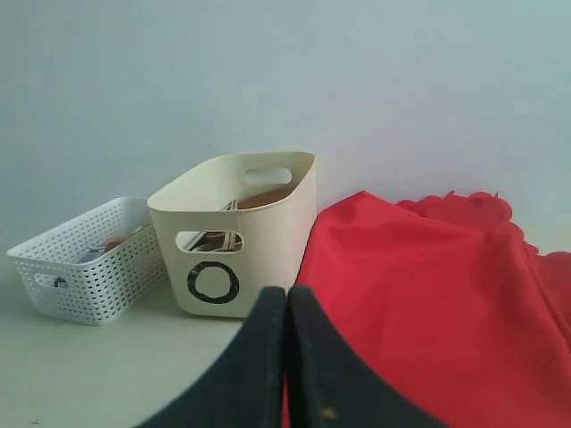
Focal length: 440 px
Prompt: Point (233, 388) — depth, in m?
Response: 0.071 metres

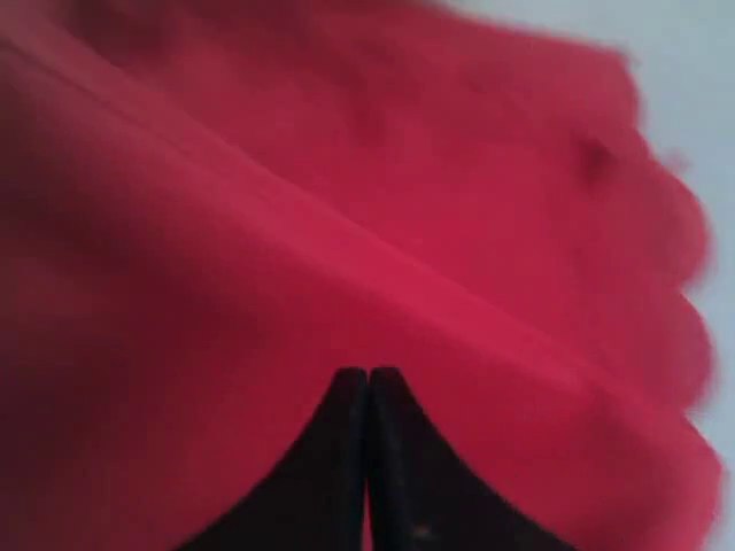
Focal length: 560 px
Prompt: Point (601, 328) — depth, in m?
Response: 0.190 metres

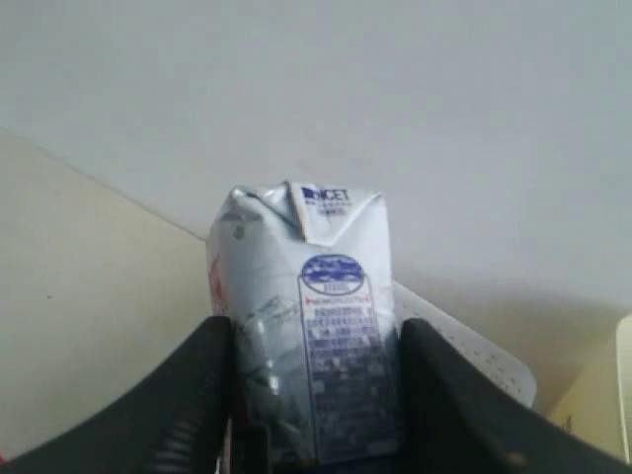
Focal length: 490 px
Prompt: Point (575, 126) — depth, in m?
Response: 0.300 metres

